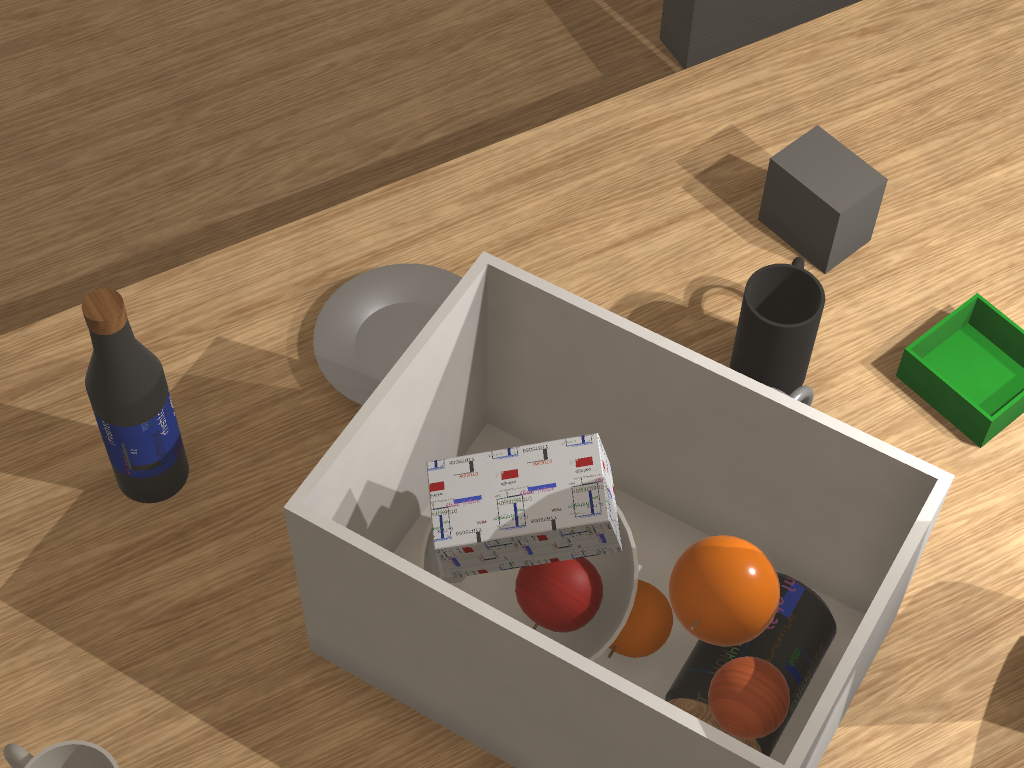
I'd like the distance from the camera to the ball @ column 749, row 697. Answer in meters. A rough figure will do.
Around 1.2 m.
Estimate depth: the bottle @ column 132, row 404. Answer in meters. A rough figure will do.
Around 1.3 m.
Out of the block @ column 821, row 198 and the spot at pixel column 460, row 546, which is closer in?
The spot at pixel column 460, row 546.
How far is the block @ column 821, row 198 located from the ball @ column 749, row 697, in meters? A rough figure will do.
Around 0.5 m.
I'm checking: the spot at pixel column 522, row 13 further than 1.5 m from the camera?
Yes.
Is the distance from the camera to the spot at pixel column 399, row 13 greater than the distance to the tray @ column 970, row 369?
Yes.
